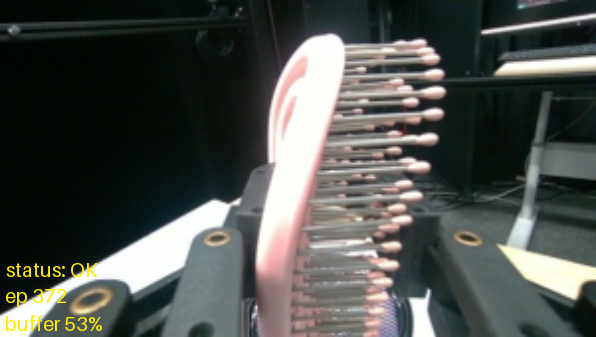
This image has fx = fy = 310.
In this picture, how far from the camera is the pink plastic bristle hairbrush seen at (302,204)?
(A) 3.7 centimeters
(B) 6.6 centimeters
(B)
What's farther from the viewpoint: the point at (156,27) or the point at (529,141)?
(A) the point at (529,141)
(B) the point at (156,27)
(A)
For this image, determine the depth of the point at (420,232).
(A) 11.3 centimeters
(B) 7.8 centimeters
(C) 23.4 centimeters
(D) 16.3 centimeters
(B)
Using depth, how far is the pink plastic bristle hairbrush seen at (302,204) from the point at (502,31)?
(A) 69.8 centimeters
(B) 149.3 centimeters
(B)
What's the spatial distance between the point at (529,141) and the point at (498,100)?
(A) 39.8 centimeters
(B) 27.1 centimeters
(B)
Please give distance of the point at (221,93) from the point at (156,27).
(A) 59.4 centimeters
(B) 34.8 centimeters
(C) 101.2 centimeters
(B)
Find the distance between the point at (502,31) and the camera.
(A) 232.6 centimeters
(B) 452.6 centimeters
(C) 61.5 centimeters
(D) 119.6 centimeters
(D)
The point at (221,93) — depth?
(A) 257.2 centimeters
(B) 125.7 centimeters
(B)
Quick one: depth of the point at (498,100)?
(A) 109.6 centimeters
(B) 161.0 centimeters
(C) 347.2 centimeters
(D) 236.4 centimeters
(B)
